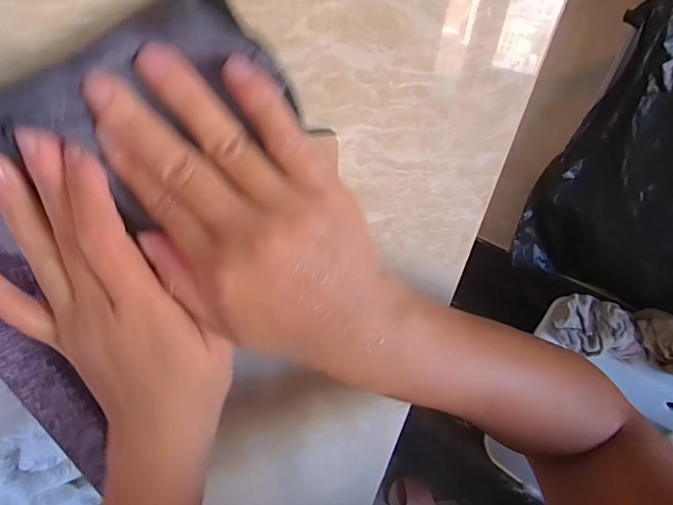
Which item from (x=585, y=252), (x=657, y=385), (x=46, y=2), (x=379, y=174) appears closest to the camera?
(x=46, y=2)

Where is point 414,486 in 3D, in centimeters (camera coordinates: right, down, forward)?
(24.3, 72.2, 127.0)

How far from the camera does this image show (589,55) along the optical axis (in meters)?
0.734

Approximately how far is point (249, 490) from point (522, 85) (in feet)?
4.305

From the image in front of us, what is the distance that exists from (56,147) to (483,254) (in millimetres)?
1001

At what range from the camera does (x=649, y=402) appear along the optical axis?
2.671ft

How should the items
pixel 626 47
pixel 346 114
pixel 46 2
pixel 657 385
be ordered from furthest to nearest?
pixel 657 385
pixel 626 47
pixel 346 114
pixel 46 2

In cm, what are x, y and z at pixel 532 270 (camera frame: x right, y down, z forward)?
(48.0, 4.5, 100.9)

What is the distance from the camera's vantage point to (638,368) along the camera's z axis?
802 mm

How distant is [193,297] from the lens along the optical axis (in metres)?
0.181

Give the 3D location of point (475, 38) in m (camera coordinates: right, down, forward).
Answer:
(0.065, -0.101, 0.193)

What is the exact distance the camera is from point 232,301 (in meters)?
0.166

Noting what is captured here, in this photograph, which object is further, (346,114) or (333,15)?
(346,114)

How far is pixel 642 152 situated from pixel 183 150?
865 mm

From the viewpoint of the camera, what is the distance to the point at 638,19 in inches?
26.06

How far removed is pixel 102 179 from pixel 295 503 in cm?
129.0

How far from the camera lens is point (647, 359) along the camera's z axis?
78.5 centimetres

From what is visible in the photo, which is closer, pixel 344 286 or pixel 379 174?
pixel 344 286

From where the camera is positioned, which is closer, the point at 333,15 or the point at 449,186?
the point at 333,15

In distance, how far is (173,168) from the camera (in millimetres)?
162

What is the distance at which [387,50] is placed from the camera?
187 mm

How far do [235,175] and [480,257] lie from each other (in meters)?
0.962

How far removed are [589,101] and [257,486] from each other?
127.3cm
